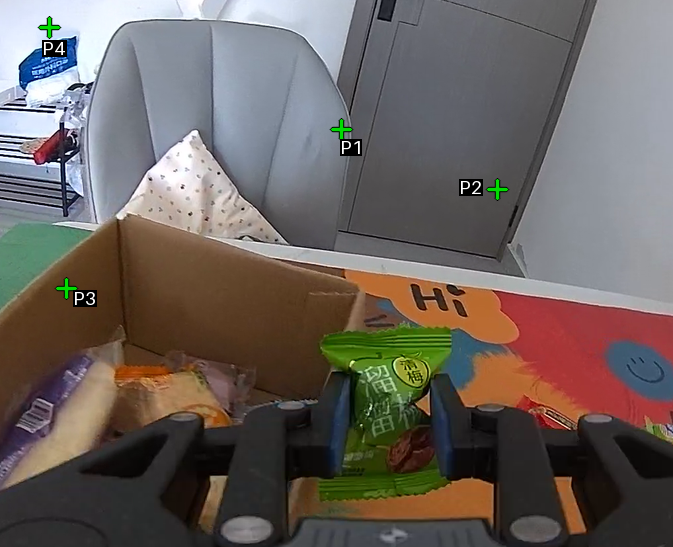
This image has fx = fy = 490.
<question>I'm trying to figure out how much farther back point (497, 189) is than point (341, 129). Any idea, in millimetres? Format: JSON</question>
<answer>{"value_mm": 1070}</answer>
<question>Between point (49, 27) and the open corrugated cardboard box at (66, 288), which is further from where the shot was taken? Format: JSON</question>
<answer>{"value": "point (49, 27)"}</answer>
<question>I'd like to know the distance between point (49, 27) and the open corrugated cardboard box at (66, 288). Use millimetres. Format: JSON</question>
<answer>{"value_mm": 1872}</answer>
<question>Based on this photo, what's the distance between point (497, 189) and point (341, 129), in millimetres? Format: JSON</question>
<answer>{"value_mm": 1248}</answer>
